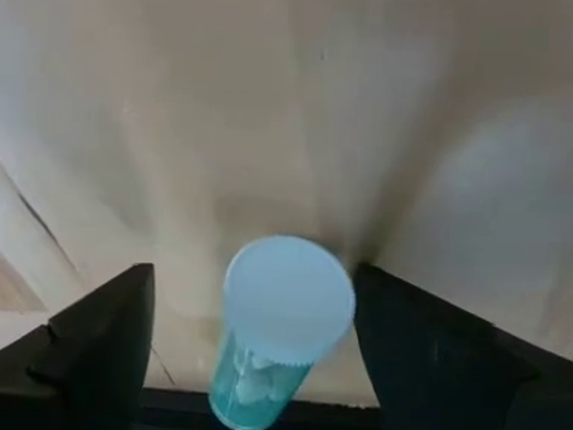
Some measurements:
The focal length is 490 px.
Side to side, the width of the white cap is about 2.6 cm.
